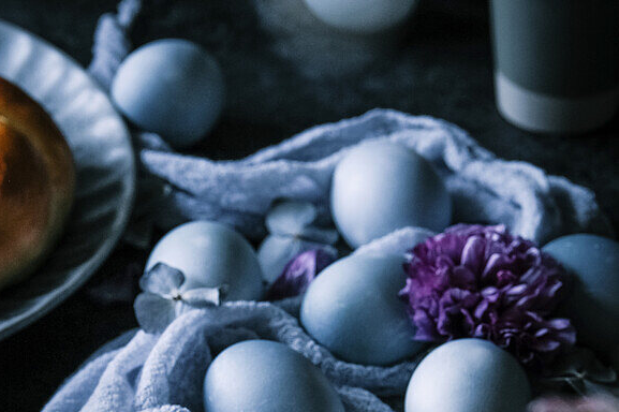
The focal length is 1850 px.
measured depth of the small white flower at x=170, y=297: 64.9 centimeters
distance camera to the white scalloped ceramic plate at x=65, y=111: 76.0 centimeters
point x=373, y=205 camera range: 68.4 centimeters
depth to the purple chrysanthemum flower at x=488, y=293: 63.8 centimeters
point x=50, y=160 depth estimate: 69.3 centimeters
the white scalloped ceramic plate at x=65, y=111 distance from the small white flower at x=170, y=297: 14.6 centimeters
